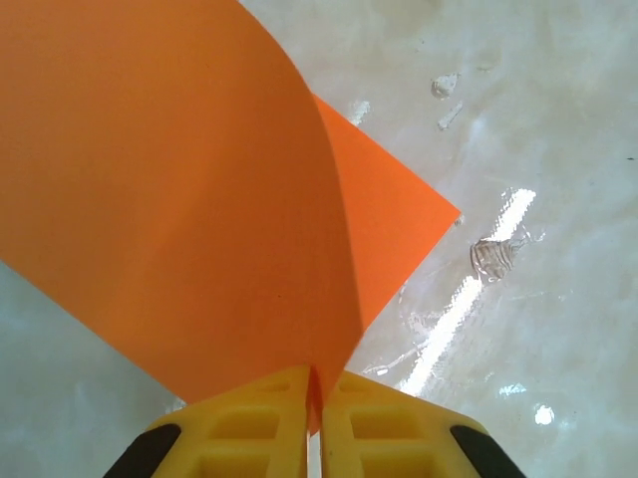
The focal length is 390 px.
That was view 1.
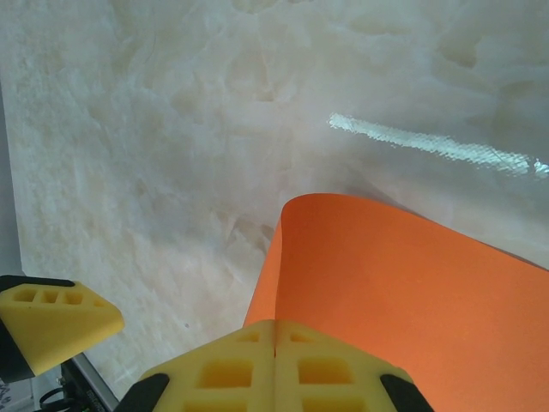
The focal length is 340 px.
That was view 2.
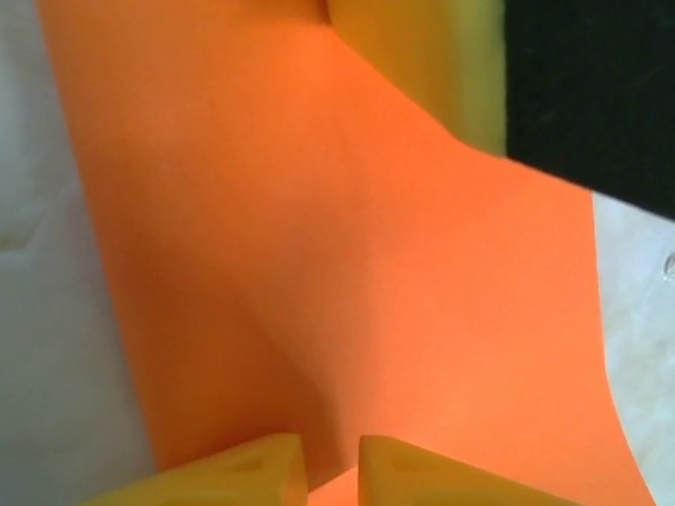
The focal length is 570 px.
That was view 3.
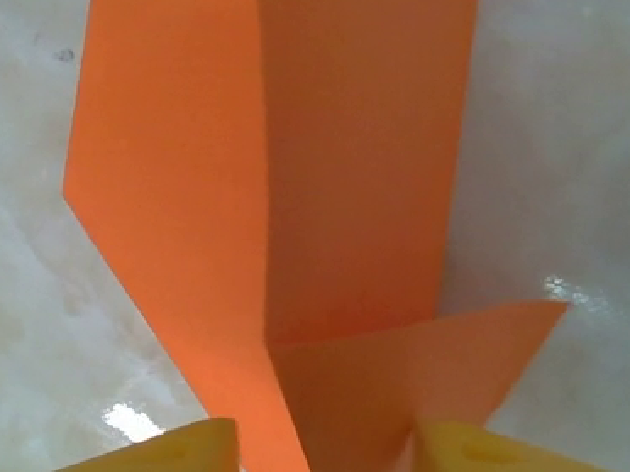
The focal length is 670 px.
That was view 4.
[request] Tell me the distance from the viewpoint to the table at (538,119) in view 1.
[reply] Approx. 12.7 cm
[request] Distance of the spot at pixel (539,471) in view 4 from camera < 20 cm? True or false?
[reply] True
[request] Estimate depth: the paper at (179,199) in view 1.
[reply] Approx. 11.6 cm
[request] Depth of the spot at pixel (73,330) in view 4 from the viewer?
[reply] Approx. 17.4 cm
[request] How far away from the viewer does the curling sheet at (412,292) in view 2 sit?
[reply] Approx. 13.2 cm
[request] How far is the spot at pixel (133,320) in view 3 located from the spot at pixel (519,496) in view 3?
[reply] Approx. 5.5 cm
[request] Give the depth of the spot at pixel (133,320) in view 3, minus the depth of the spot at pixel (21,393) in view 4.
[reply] -10.1 cm
